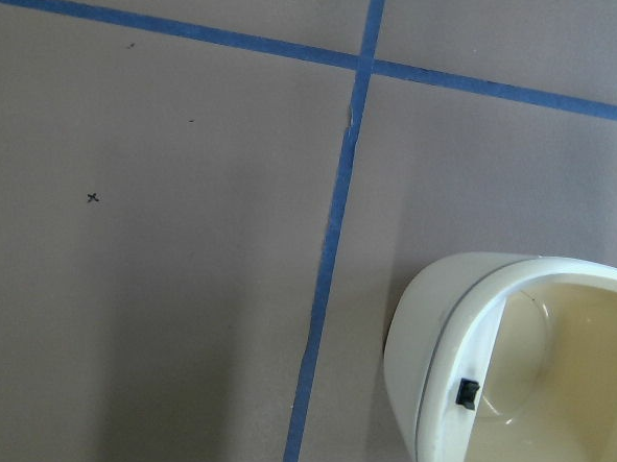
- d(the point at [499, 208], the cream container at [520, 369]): 4 in
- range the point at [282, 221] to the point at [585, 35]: 10 in
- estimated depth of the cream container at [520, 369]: 13 in
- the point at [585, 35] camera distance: 13 in
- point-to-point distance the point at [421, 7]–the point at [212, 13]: 6 in
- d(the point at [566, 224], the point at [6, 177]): 15 in
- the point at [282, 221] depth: 13 in
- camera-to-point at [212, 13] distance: 13 in
